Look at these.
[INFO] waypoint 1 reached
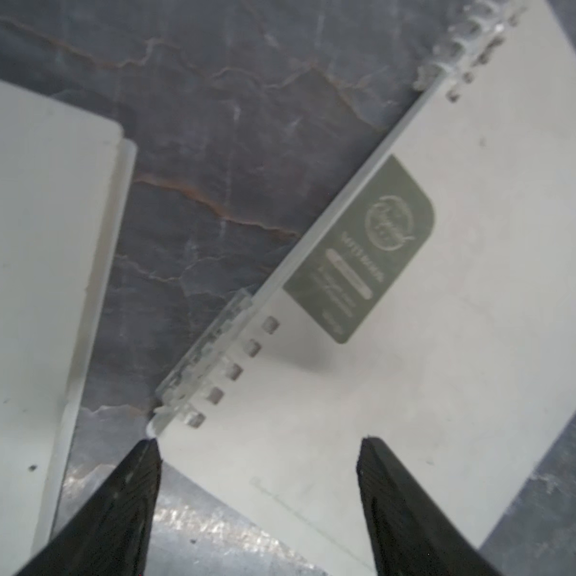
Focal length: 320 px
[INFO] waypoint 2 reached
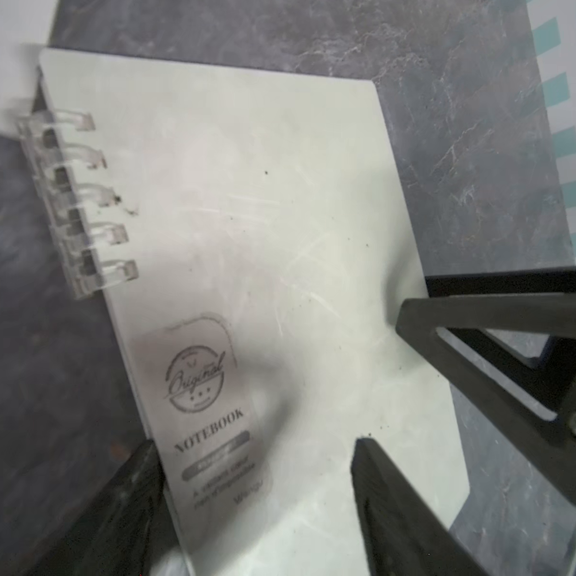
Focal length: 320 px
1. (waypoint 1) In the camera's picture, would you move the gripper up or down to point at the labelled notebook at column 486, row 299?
up
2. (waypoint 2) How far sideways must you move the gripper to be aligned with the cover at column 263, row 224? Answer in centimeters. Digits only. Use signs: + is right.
0.3
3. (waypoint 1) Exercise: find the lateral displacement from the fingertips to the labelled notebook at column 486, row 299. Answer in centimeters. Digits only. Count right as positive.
10.0
